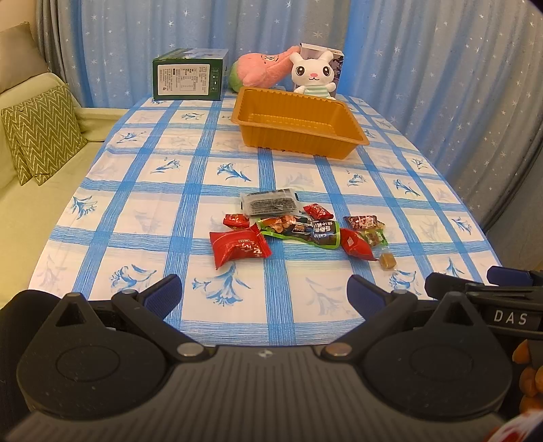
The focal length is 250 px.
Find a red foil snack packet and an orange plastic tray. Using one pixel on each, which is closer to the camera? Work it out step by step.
Red foil snack packet: pixel (247, 243), depth ≈ 29.4 cm
Orange plastic tray: pixel (278, 117), depth ≈ 61.4 cm
Depths: 29.4 < 61.4
Answer: red foil snack packet
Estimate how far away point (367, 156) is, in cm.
54.5
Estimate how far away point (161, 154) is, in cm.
45.0
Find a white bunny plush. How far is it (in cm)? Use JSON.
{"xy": [314, 74], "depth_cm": 62.1}
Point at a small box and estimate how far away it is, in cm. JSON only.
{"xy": [183, 74], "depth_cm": 60.4}
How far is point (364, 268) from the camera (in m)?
0.318
